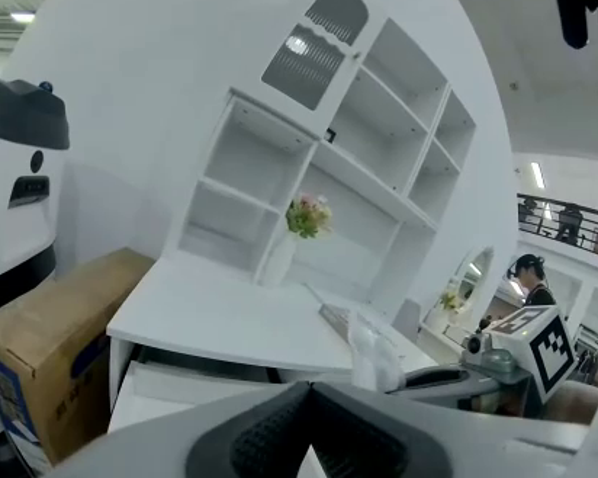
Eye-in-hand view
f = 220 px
The estimated depth of pixel (459, 164) from the camera is 96.4 cm.
Pixel (232, 374) is at a depth of 51.6 cm.
The wad located at (370, 343) is at a depth of 15.3 cm.
Pixel (411, 193) is at a depth of 117.2 cm.
Seen from the camera, pixel (421, 156) lies at a depth of 84.4 cm.
Ranking pixel (209, 346) and pixel (381, 90) by depth, the farther comes out as pixel (381, 90).
